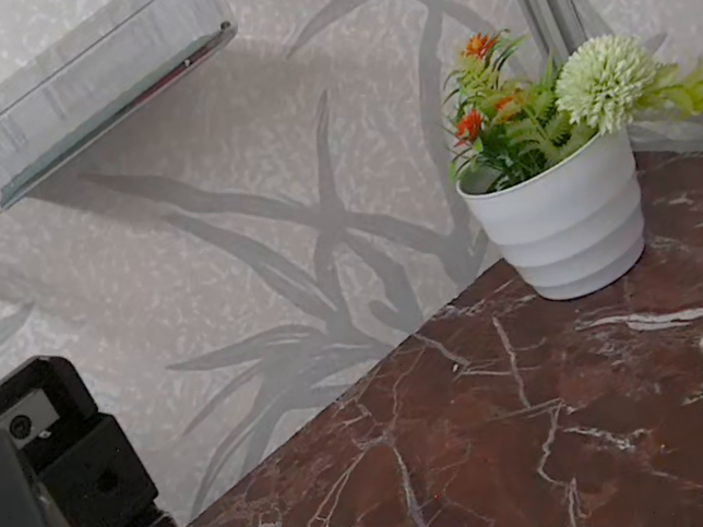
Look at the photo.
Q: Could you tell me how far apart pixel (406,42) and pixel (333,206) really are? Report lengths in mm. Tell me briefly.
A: Estimated: 166 mm.
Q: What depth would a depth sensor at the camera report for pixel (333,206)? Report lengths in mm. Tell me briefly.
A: Depth: 790 mm.
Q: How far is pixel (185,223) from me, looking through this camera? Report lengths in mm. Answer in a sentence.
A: Pixel (185,223) sits about 729 mm away.
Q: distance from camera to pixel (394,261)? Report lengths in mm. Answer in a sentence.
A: It's roughly 826 mm from the lens.
